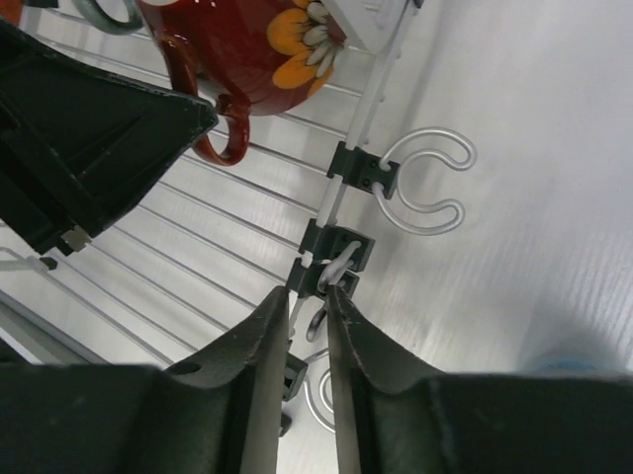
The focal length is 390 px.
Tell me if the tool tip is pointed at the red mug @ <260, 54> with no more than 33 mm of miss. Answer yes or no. no
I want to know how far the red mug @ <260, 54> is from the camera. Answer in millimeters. 176
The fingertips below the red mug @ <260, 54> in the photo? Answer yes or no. yes
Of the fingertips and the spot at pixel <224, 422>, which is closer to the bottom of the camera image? the spot at pixel <224, 422>
